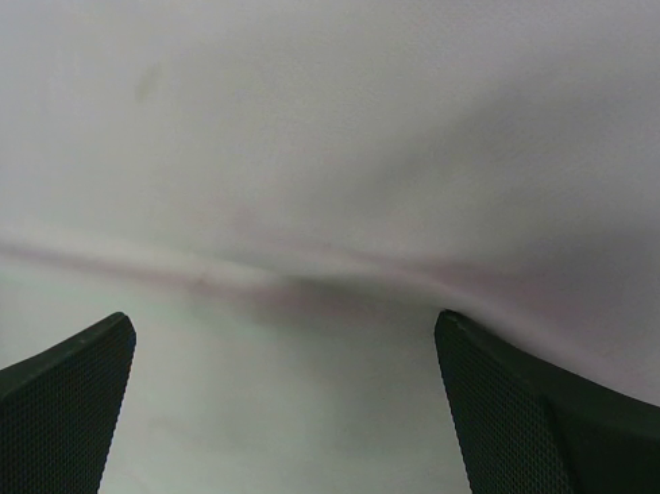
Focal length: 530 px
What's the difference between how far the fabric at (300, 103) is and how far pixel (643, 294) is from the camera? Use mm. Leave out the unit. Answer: 32
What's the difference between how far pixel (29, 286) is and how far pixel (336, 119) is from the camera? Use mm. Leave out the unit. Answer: 84
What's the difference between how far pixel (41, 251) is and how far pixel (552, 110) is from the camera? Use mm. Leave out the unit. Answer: 101
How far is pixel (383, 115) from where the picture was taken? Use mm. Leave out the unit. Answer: 150
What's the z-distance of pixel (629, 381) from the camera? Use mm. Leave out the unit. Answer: 133
